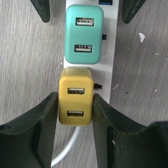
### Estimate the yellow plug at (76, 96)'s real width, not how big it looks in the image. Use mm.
Somewhere near 25 mm.

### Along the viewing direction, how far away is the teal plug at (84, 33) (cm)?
Around 11.5 cm.

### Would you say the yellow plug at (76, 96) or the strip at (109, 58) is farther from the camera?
The strip is deeper.

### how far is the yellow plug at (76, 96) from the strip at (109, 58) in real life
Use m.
Looks like 0.060 m.

